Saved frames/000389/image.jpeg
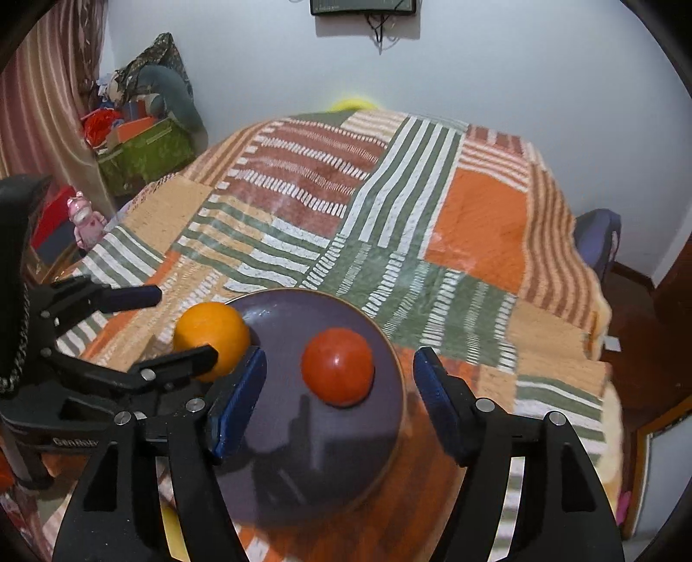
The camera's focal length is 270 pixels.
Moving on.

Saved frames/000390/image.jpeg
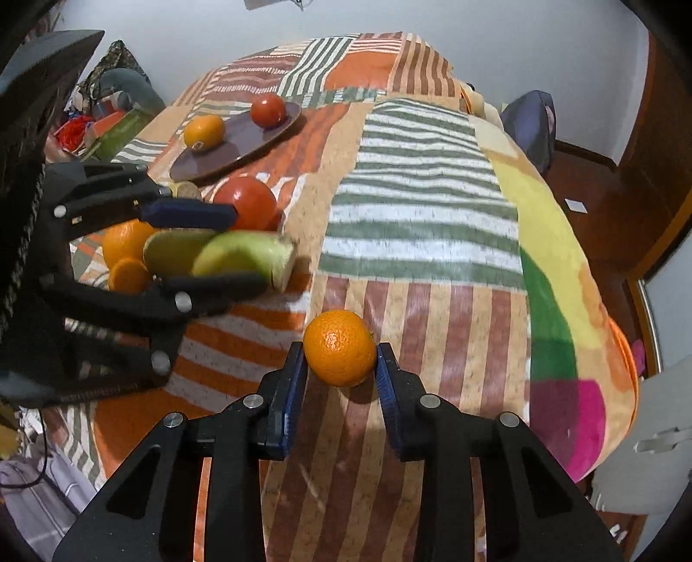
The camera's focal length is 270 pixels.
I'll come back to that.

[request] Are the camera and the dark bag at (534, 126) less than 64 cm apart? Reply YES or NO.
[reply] NO.
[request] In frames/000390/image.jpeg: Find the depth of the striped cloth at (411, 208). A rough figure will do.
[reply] Approximately 16 cm.
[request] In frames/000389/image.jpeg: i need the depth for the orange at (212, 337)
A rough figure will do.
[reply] Approximately 17 cm.
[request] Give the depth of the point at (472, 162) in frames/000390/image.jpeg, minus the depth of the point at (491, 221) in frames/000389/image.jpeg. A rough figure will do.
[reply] -7 cm.
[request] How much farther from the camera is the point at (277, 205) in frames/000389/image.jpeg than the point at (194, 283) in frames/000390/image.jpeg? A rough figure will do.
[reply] 22 cm.
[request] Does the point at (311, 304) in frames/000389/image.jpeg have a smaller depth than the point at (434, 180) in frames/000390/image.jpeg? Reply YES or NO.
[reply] NO.
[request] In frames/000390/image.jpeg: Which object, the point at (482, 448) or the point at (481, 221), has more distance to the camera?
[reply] The point at (481, 221).
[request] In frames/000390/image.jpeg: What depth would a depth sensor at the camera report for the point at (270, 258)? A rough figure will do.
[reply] Approximately 13 cm.
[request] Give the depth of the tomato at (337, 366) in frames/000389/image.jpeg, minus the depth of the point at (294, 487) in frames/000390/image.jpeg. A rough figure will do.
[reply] 5 cm.
